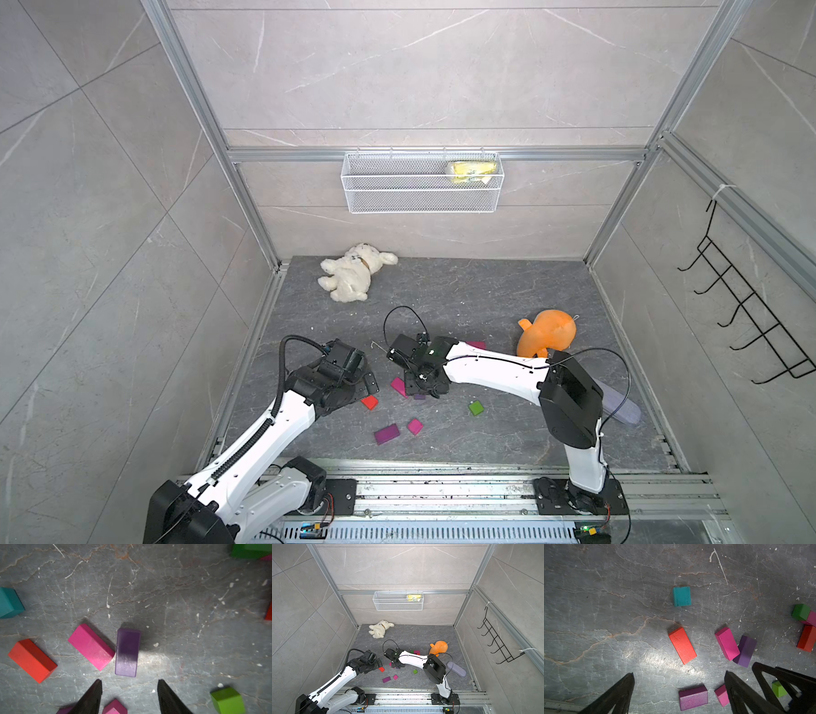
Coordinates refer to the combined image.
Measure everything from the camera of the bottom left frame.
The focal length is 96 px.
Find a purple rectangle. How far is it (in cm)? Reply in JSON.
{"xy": [127, 651], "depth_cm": 12.7}
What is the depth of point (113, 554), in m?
0.12
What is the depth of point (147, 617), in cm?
13.1
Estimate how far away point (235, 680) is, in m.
0.14
